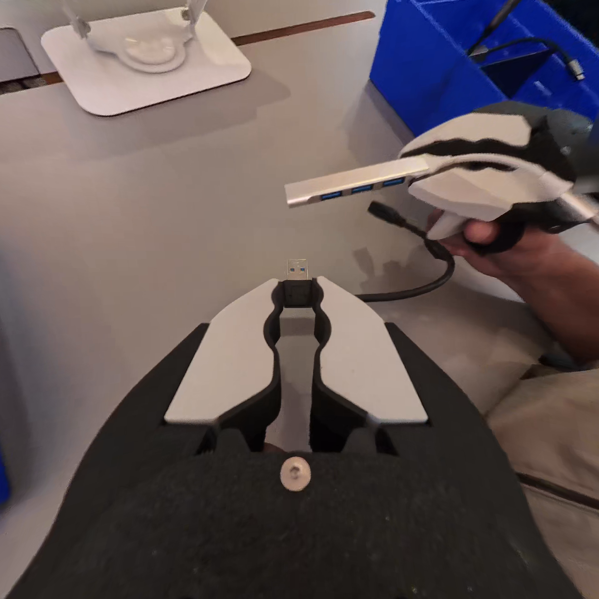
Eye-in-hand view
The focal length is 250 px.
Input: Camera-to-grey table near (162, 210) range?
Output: 27.1 cm.
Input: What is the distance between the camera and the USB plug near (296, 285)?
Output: 13.4 cm.
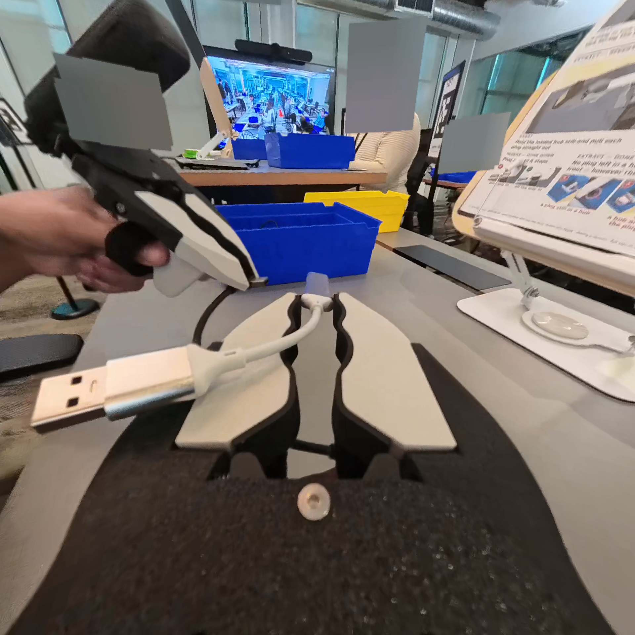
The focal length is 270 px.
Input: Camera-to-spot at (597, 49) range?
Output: 30.8 cm.
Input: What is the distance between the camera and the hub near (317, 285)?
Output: 15.4 cm.
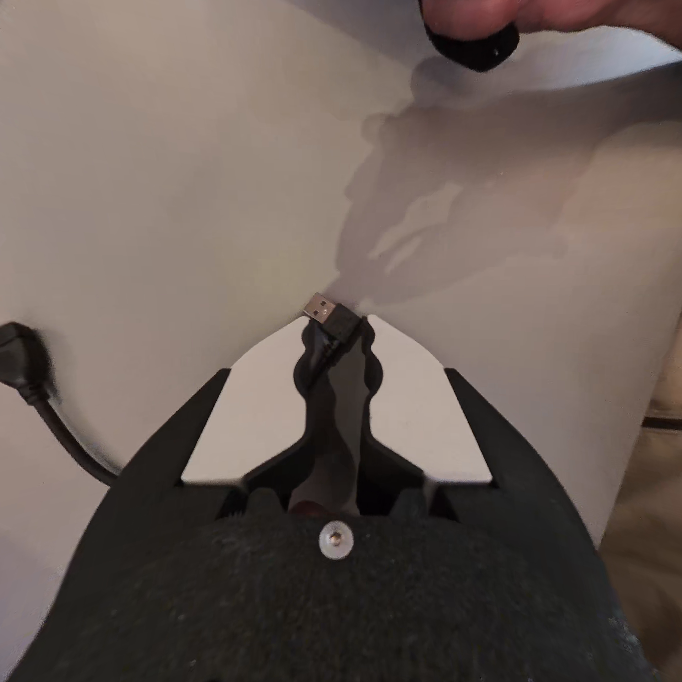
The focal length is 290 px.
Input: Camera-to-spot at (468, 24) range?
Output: 11.9 cm.
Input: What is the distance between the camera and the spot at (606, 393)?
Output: 14.1 cm.
